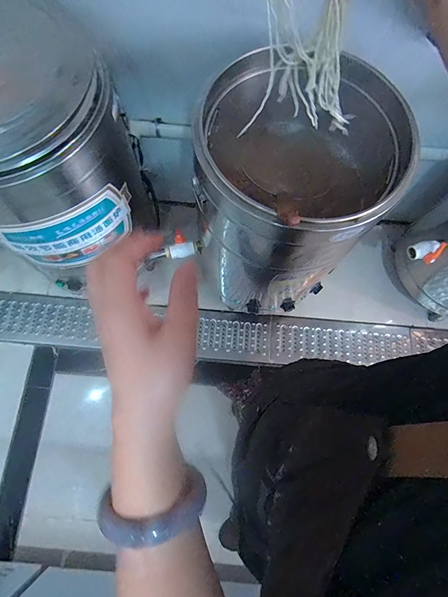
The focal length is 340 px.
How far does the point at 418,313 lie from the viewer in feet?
4.84

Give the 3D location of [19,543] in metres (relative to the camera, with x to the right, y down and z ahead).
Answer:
(-0.707, 0.847, 1.164)

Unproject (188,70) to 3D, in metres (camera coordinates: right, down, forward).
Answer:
(-0.097, -0.628, 0.926)

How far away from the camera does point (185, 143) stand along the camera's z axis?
112.8 centimetres

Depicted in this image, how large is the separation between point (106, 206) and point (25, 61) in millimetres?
337

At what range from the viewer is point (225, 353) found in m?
1.39

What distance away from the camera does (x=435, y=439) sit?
0.18 meters

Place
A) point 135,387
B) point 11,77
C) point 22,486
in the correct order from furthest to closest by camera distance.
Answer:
point 22,486
point 11,77
point 135,387

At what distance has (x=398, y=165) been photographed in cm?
77.3

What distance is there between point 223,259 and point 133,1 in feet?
2.44

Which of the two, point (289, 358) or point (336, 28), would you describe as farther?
point (289, 358)

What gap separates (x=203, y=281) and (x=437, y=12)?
1198 mm

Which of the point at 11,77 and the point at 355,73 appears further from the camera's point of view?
the point at 355,73

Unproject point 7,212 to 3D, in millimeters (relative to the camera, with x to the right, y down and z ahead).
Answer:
(-550, -218, 854)

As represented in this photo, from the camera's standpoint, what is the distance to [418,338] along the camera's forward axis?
1.43 meters

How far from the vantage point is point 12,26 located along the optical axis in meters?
0.64

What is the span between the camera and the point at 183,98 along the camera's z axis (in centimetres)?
100.5

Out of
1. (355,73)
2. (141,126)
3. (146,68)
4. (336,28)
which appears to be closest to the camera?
(336,28)

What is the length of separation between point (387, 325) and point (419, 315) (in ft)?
0.50

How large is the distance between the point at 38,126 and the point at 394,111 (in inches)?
30.72

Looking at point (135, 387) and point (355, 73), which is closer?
point (135, 387)

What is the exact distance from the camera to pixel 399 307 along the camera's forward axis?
59.80 inches

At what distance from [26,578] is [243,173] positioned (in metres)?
1.25
